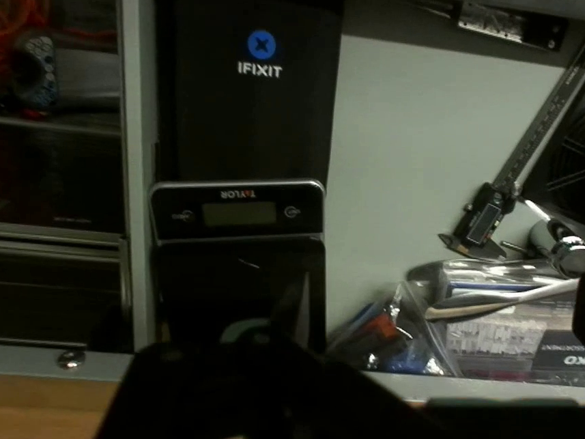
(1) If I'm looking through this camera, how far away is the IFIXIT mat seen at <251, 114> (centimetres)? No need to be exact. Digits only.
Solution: 42
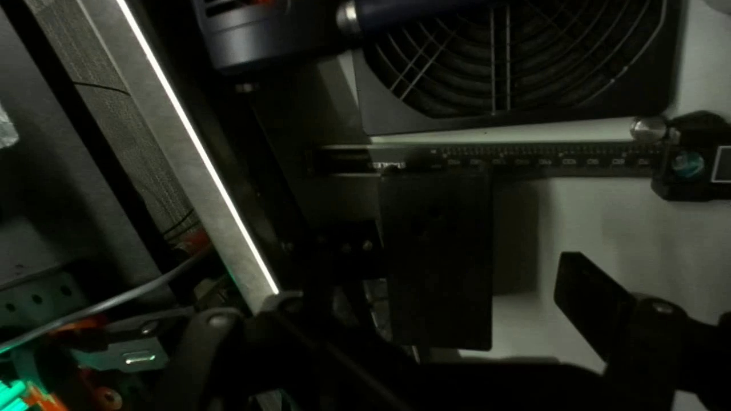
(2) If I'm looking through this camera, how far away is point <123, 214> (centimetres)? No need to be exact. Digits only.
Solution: 23
